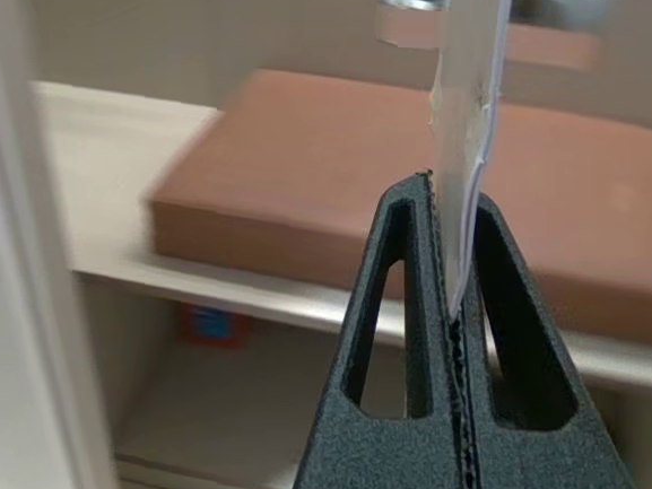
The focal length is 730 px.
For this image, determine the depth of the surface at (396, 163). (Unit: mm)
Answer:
999
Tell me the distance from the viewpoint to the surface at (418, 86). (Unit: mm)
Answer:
1195
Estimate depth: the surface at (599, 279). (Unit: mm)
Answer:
825
